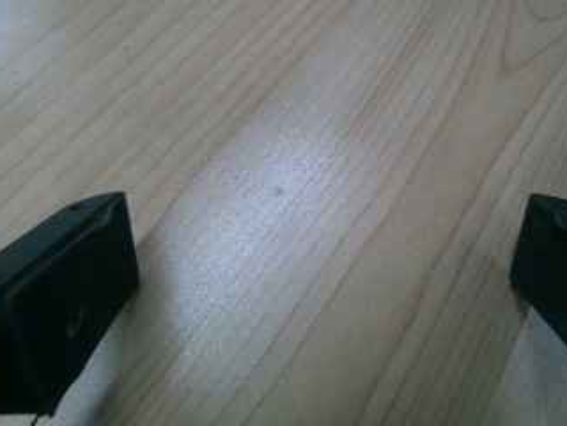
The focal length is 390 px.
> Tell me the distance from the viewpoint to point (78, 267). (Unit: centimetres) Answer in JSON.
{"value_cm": 6.7}
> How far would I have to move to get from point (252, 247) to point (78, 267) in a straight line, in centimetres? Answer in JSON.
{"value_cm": 4.3}
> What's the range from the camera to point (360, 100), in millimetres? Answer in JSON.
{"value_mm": 118}
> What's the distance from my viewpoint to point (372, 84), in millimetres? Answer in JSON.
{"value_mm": 120}
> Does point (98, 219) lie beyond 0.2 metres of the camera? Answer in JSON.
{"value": false}
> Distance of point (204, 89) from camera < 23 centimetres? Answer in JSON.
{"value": true}
